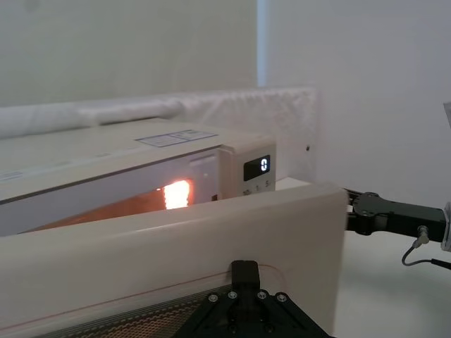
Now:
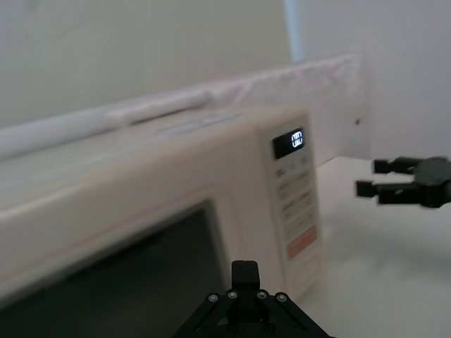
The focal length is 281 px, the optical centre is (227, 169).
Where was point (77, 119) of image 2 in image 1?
[46, 112]
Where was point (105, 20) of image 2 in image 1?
[85, 15]
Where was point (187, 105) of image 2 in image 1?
[159, 114]
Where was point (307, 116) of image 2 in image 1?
[275, 146]
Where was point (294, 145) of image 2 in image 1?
[261, 170]
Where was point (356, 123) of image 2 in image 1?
[307, 149]
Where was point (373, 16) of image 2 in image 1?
[331, 59]
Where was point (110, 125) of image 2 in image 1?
[81, 123]
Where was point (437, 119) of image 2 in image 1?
[372, 155]
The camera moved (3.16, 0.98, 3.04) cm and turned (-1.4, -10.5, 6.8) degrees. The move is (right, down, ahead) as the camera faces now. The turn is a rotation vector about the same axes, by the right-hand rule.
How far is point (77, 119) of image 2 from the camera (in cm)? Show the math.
Same point in image 1: (46, 112)
Lens distortion: small
Corrected for the turn = (46, 112) rotated by (1.4, 10.5, -6.8) degrees = (106, 128)
Parallax in x = 106 - 77 = 29 px
Pixels from centre = 106 - 227 = -121 px
Depth = (focal length × move right - pixels from centre × move ahead) / parallax = (281 × 3.16 - (-121) × 3.04) / 29 = (887.96 - (-367.84)) / 29 = 1255.8 / 29 = 43.3 cm
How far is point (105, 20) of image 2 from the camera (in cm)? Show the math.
Same point in image 1: (85, 15)
Lens distortion: small
Corrected for the turn = (85, 15) rotated by (1.4, 10.5, -6.8) degrees = (127, 32)
Parallax in x = 127 - 105 = 22 px
Pixels from centre = 127 - 227 = -100 px
Depth = (focal length × move right - pixels from centre × move ahead) / parallax = (281 × 3.16 - (-100) × 3.04) / 22 = (887.96 - (-304)) / 22 = 1191.96 / 22 = 54.2 cm
